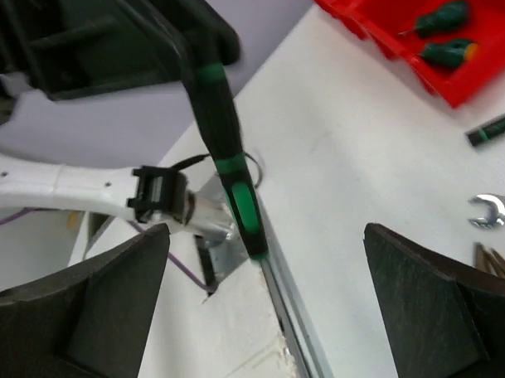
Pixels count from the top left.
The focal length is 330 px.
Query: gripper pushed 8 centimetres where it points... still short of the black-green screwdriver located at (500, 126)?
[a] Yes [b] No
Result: [a]
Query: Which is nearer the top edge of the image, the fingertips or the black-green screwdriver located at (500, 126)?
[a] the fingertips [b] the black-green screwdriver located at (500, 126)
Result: [b]
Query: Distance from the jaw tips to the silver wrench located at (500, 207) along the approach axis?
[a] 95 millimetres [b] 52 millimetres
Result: [a]
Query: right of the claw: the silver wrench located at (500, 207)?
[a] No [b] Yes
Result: [b]
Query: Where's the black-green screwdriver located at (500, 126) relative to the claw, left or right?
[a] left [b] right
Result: [b]
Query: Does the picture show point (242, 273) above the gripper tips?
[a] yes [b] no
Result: [b]
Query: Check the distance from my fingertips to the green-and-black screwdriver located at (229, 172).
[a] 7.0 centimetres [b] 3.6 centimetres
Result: [b]
